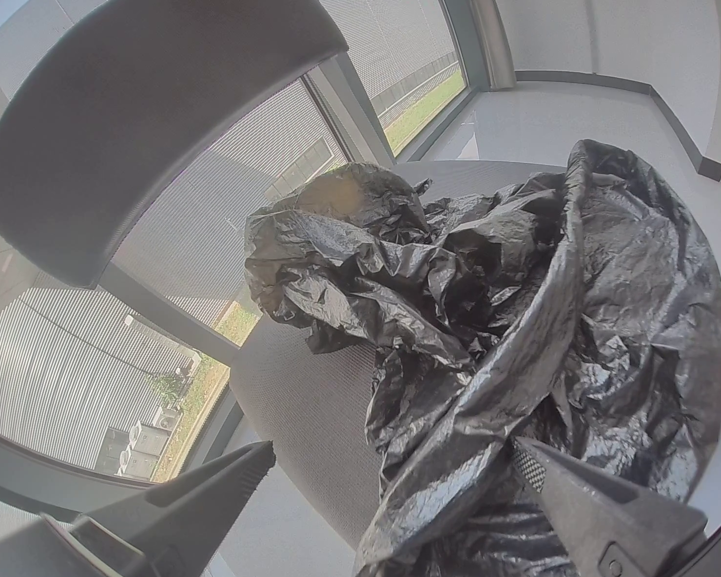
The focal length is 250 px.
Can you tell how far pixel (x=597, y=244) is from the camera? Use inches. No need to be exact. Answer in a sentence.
From where the picture was taken, pixel (x=597, y=244) is about 5 in away.
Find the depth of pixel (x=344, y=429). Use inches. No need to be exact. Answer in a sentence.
Pixel (x=344, y=429) sits 6 in from the camera.
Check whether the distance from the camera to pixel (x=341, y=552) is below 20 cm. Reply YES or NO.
NO
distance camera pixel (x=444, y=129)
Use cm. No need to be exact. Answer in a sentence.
The camera is separated from pixel (x=444, y=129) by 130 cm.
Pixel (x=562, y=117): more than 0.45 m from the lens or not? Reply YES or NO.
YES
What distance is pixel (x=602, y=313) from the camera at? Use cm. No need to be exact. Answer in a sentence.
The estimated depth of pixel (x=602, y=313) from the camera is 11 cm.
